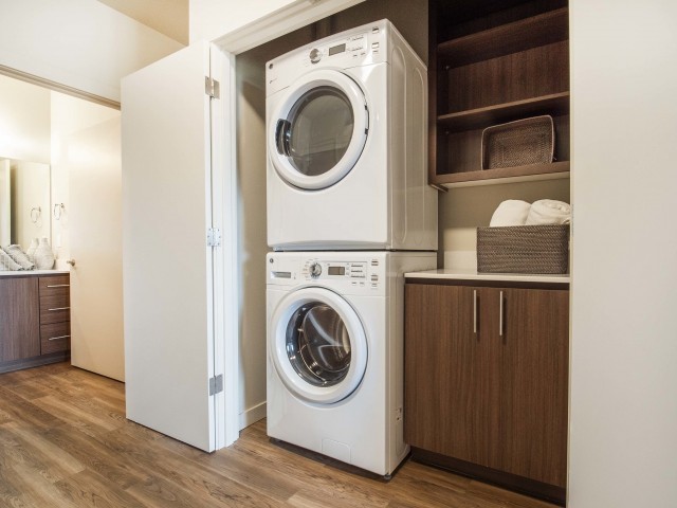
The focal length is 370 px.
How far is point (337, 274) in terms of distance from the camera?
1.54 meters

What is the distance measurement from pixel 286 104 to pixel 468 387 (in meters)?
1.40

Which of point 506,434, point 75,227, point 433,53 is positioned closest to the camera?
point 506,434

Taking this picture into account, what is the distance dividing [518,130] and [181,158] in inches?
63.8

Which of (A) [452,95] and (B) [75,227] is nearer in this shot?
(A) [452,95]

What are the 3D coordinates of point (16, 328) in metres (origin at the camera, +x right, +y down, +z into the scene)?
(-2.57, 0.59, 2.98)

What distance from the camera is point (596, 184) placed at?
0.97 metres

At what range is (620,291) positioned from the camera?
0.94 m

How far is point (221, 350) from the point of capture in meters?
1.78

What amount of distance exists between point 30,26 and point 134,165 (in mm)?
1004

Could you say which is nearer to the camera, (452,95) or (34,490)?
(34,490)

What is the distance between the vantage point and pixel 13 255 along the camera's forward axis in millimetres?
3254

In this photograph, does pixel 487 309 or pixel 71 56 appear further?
pixel 71 56

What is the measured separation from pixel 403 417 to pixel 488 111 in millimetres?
1418

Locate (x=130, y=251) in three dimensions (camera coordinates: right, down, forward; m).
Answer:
(-1.14, -0.01, 2.04)

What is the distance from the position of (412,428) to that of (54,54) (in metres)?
2.79

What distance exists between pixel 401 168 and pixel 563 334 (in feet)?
2.80

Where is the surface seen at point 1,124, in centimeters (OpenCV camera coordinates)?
(-307, -118, 340)

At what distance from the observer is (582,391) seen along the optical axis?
3.29ft

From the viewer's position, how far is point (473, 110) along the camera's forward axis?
1.73 metres

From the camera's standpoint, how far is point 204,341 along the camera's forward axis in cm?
173

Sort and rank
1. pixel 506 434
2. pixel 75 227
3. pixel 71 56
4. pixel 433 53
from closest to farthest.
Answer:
pixel 506 434
pixel 433 53
pixel 71 56
pixel 75 227

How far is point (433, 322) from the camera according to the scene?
1517 mm
